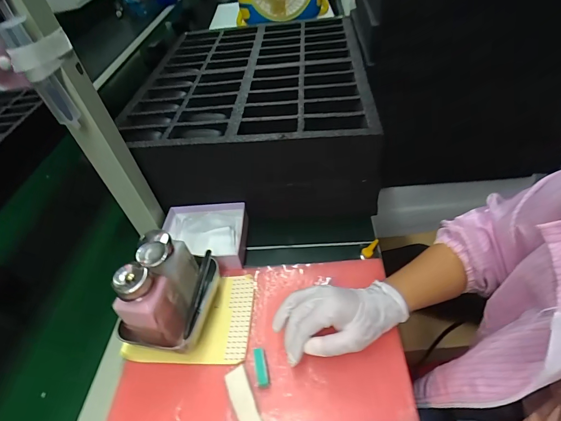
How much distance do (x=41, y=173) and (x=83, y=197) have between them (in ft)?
0.34

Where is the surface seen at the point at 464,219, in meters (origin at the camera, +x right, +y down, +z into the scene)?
(0.237, 0.012, 0.424)

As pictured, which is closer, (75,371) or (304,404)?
(304,404)

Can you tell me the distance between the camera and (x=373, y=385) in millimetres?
371

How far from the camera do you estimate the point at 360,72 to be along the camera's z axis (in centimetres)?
59.5

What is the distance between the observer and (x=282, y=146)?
0.47m

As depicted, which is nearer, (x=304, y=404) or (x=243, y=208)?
(x=304, y=404)

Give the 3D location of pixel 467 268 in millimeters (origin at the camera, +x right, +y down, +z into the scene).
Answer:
(230, 71, 403)

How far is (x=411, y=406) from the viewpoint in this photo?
0.35m

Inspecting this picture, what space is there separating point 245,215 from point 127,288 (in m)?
0.25

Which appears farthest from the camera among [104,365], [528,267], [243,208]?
[104,365]

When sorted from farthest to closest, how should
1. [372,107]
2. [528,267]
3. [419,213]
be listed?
1. [419,213]
2. [372,107]
3. [528,267]

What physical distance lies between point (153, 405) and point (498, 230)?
444mm

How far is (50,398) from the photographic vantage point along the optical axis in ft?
2.69

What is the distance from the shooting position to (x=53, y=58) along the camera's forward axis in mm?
337

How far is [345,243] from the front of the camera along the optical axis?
0.53 meters

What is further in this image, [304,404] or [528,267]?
[304,404]

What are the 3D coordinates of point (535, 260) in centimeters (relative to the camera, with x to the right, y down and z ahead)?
(19.8, 3.9, 25.5)

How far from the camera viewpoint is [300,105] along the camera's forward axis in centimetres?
52.1

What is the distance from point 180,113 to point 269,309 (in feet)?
1.12

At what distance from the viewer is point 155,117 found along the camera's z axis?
541 millimetres

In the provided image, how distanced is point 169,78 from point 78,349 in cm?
75.7

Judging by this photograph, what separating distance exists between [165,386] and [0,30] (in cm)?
40.8
